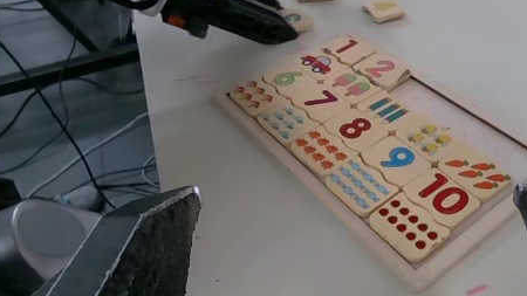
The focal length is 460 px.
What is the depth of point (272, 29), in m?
0.36
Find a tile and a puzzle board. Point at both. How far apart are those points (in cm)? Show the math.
Tile: pixel (403, 224), depth ≈ 23.9 cm
Puzzle board: pixel (419, 183), depth ≈ 25.7 cm
Offset across the image ≈ 2.5 cm
Depth offset = 25.7 - 23.9 = 1.8 cm
Total distance = √(offset across the image² + depth offset²) = √(2.5² + 1.8²) = 3.1 cm
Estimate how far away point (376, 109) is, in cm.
30.2
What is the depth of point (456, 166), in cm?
26.3
